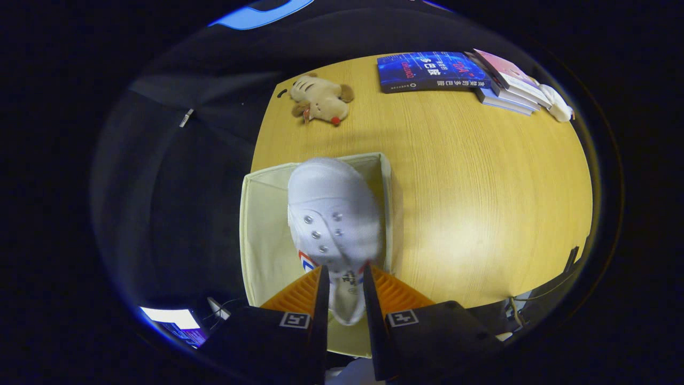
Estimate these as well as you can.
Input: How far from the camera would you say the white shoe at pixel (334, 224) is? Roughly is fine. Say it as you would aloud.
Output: six inches
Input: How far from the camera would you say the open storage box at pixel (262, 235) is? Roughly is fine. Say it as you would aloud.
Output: nine inches
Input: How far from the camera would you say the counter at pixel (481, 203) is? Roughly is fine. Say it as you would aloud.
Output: ten inches
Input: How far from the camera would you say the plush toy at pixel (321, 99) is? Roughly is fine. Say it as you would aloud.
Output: thirteen inches
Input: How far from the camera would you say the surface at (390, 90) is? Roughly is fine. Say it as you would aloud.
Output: thirteen inches
